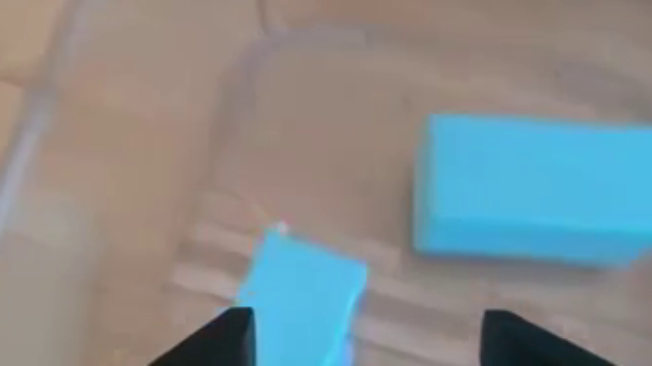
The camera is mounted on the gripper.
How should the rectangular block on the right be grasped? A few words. Gently, by two opposite sides
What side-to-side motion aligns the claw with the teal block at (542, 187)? Right: 2.0 in
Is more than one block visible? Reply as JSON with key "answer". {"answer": "yes"}
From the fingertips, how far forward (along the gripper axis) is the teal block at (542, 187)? 2.6 in
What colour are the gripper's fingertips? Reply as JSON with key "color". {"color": "black"}
